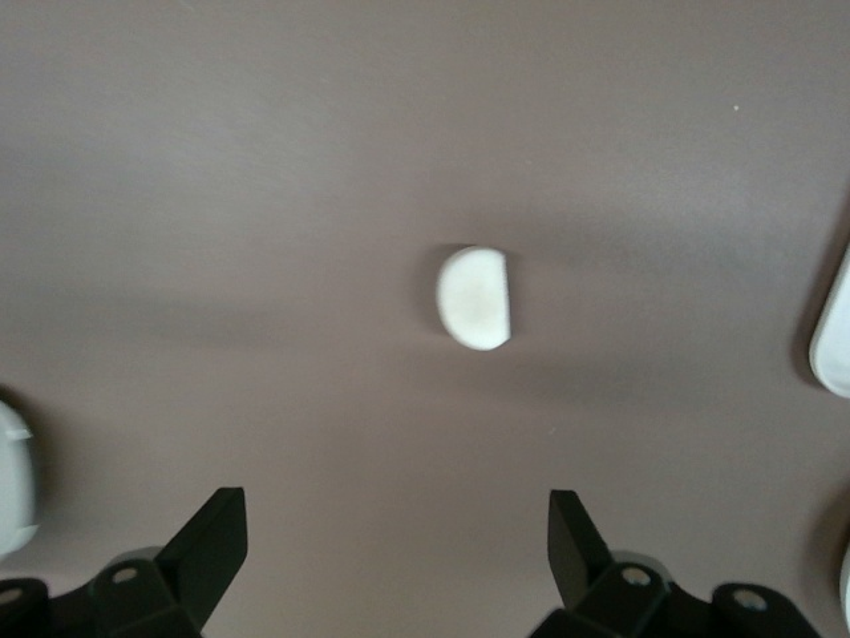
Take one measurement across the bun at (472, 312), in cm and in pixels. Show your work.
Real span ≈ 6.4 cm
Edge pixels: (469, 248), (475, 350)
Span in pixels = √((475 - 469)² + (350 - 248)²) = 102 px
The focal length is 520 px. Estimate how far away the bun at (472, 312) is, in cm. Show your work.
Depth = focal length × real span / span in pixels = 520 × 6.4 / 102 = 32.6 cm
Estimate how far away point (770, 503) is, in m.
0.393
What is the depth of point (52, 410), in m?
0.366
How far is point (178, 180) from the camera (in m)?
0.329
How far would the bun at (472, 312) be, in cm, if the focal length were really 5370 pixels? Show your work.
Depth = focal length × real span / span in pixels = 5370 × 6.4 / 102 = 336.9 cm
